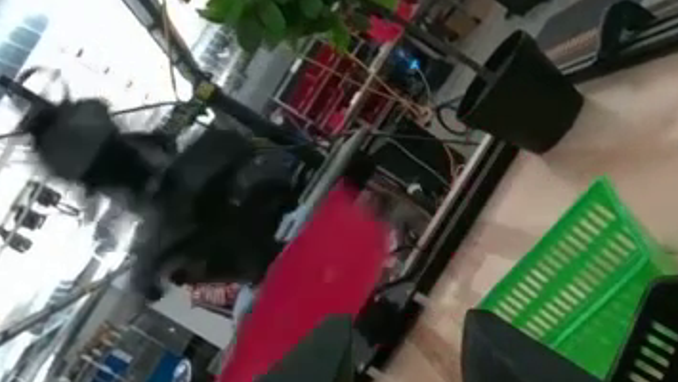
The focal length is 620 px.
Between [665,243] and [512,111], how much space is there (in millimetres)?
301

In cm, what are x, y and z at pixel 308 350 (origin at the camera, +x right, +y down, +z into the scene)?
(-0.4, 2.3, 8.6)

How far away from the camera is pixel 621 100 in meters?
0.577

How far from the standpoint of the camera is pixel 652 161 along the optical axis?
1.496 feet

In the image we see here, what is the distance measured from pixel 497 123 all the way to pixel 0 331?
350.7 centimetres

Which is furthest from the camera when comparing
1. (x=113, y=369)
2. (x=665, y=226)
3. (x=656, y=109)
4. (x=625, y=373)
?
(x=113, y=369)

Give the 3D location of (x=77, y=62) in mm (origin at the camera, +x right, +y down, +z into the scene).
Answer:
(-1417, -693, 3415)

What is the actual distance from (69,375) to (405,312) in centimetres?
333.2

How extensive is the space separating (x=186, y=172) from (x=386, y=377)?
34.0cm

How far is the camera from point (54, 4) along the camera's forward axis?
3.382 meters

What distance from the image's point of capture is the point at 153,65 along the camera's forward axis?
366.7 centimetres

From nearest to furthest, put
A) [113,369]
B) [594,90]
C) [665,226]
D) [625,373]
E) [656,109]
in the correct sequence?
[625,373]
[665,226]
[656,109]
[594,90]
[113,369]

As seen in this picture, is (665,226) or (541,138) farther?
(541,138)

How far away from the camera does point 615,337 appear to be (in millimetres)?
331

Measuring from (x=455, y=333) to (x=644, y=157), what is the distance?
23.9cm

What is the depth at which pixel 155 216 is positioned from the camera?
1.631ft

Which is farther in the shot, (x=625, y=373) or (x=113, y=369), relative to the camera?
(x=113, y=369)

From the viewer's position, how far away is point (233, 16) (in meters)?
0.606

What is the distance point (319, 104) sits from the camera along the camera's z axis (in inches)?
151.98

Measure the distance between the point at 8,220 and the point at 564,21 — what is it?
10.620ft

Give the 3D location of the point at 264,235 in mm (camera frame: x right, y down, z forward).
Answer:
(-63, 39, 528)

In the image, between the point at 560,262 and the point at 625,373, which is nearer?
the point at 625,373

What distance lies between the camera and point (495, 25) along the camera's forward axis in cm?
396.0
